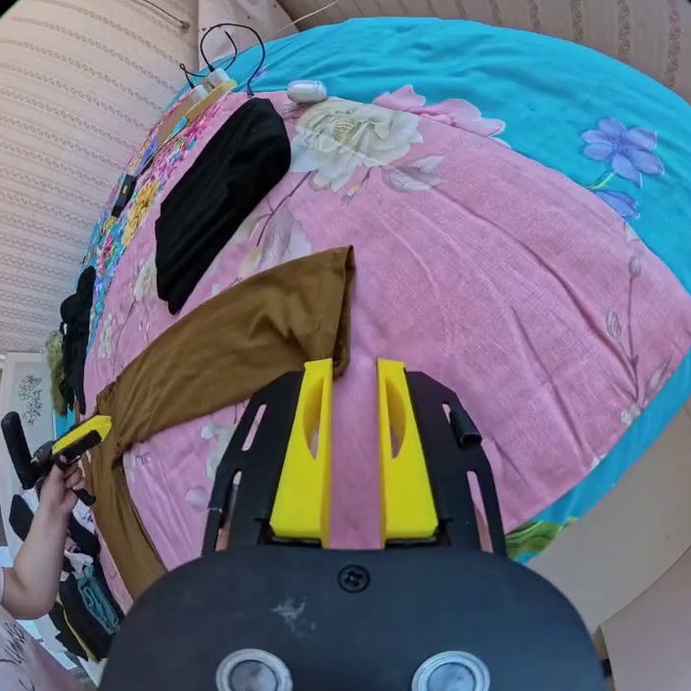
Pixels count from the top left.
So is the spot at (x=488, y=140) further from the camera than 9 cm, would you say?
A: No B: Yes
B
Which object lies further away from the lens, the spot at (x=168, y=411) or the spot at (x=411, y=490)?
A: the spot at (x=411, y=490) B: the spot at (x=168, y=411)
B
Under 9 cm from the camera, the spot at (x=412, y=207)?
A: No B: Yes
A
